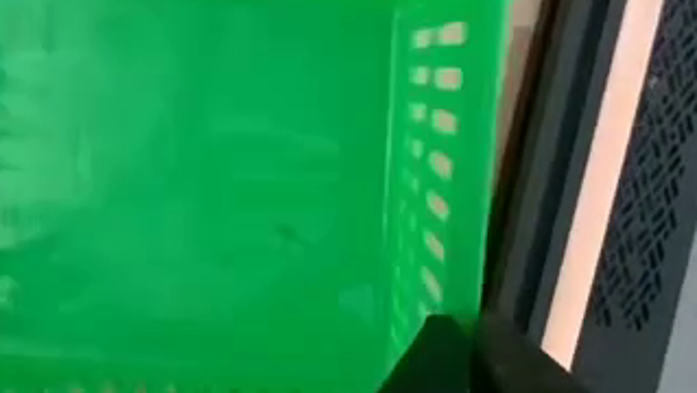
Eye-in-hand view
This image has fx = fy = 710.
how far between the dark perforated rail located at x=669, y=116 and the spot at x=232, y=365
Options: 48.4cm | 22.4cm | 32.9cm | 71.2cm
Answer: 48.4cm
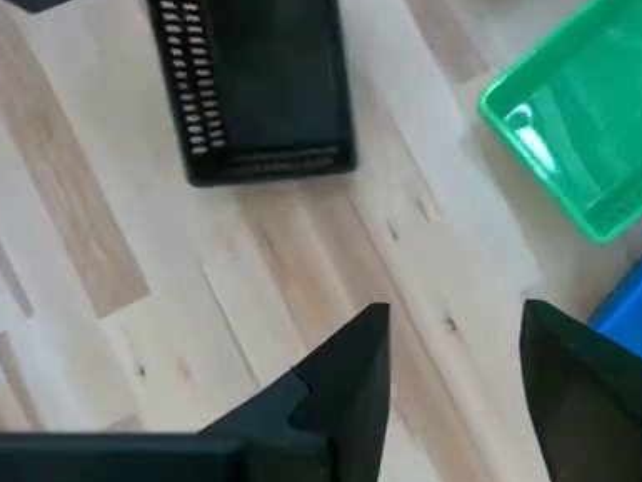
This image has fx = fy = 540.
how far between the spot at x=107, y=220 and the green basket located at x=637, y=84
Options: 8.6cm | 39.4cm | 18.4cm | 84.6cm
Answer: 39.4cm
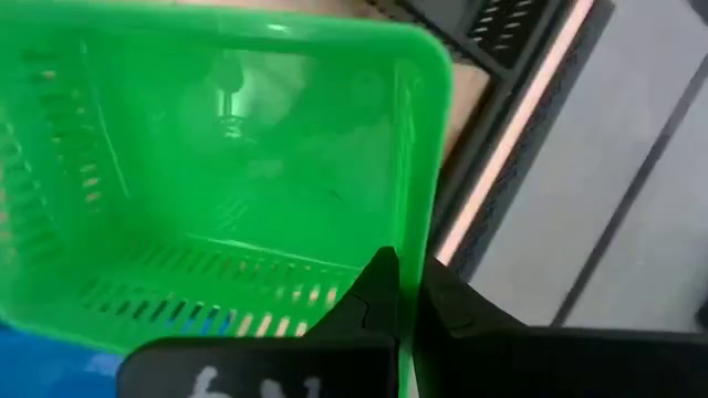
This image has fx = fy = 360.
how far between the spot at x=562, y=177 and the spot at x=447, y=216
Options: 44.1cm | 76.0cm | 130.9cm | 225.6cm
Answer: 130.9cm
